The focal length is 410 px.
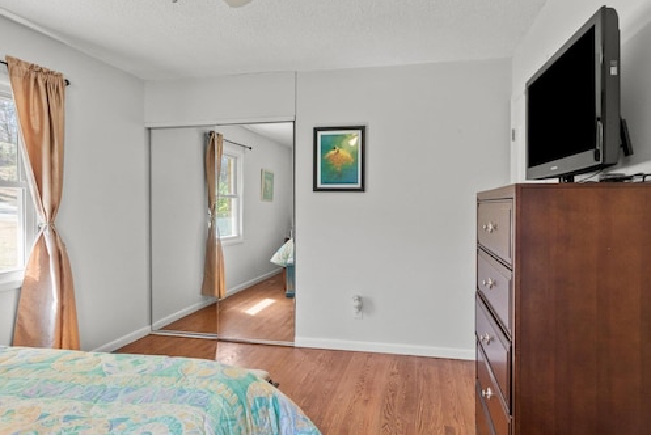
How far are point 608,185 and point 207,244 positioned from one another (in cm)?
330

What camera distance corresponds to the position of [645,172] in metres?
1.40

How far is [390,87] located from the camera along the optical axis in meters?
3.53

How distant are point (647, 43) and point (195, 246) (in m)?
3.46

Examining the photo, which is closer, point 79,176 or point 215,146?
point 79,176

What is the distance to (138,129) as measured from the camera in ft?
12.4

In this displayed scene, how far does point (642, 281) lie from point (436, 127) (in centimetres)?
247

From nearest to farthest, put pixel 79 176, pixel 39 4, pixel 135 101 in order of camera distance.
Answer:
pixel 39 4, pixel 79 176, pixel 135 101

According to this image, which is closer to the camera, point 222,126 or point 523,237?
point 523,237

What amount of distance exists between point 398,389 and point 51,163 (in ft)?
9.19

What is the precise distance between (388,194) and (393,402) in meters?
1.64

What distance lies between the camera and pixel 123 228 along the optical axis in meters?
3.57

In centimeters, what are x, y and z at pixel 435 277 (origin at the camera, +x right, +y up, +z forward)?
(90, -49, 347)

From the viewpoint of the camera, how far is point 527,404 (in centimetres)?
124

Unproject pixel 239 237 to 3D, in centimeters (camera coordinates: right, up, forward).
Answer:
(-82, -19, 387)

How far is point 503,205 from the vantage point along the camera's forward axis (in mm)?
1403

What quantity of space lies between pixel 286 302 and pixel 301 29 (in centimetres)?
231

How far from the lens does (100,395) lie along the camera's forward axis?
121 cm

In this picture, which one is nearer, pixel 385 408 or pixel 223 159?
pixel 385 408

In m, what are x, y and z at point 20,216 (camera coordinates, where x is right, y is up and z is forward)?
(-2.03, 0.00, 2.64)

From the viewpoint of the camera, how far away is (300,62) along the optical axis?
3.42 metres

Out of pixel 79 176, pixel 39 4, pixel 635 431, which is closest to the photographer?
pixel 635 431

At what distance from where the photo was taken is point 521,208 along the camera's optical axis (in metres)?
1.23
